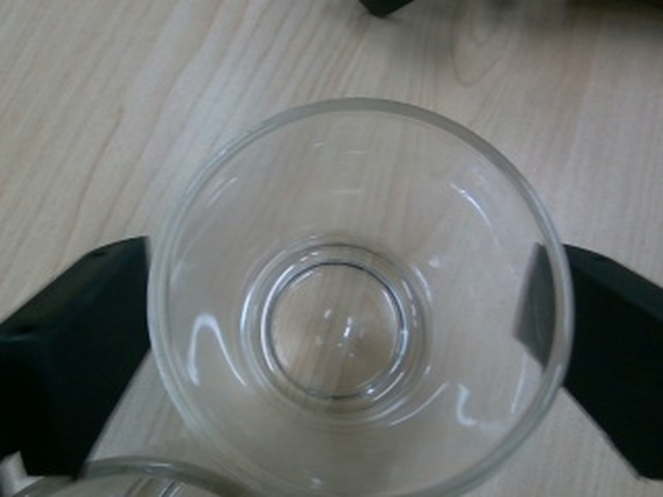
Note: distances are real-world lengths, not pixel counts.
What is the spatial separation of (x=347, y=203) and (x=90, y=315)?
11.1 centimetres

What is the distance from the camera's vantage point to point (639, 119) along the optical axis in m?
0.19

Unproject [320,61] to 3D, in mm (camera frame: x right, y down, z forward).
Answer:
(-5, -79, 189)

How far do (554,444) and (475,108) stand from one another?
0.13m

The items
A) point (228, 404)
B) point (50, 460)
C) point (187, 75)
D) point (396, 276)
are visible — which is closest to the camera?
point (50, 460)

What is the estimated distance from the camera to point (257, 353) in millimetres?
152

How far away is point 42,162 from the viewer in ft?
0.56

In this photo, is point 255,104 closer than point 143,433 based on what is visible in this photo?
No

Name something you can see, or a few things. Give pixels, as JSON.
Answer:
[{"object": "clear glass bowl", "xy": [361, 301]}]

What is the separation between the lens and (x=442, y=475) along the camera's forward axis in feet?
0.46

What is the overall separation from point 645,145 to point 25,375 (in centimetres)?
21.5

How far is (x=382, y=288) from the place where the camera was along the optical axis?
16.3 centimetres

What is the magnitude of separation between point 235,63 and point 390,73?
0.07 meters

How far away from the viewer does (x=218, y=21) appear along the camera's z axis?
0.631ft

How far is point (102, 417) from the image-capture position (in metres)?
0.07

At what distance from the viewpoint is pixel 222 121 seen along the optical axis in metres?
0.18

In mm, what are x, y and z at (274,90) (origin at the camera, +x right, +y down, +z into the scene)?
(-24, -66, 185)

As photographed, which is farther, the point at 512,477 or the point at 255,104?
the point at 255,104
